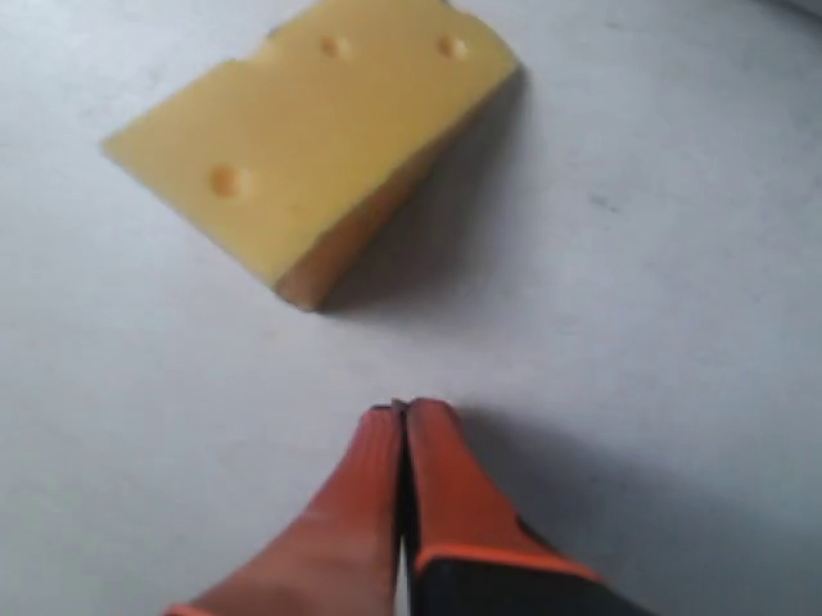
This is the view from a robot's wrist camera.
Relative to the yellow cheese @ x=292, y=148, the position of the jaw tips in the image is lower.
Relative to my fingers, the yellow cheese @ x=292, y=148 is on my left.
